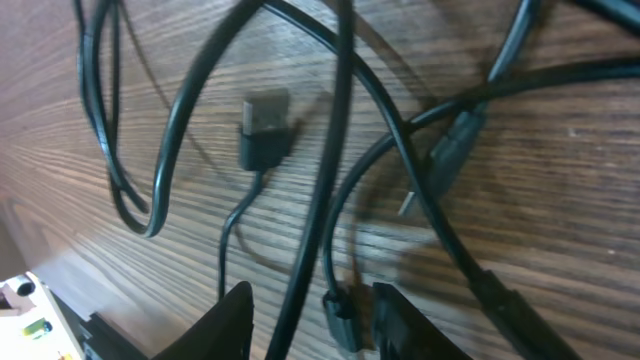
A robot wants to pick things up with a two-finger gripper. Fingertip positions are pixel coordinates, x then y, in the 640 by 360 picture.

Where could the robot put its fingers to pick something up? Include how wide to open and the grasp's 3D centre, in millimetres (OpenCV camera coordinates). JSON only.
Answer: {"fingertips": [[237, 128], [308, 146]], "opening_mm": 32, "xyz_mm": [-15, -14, 108]}

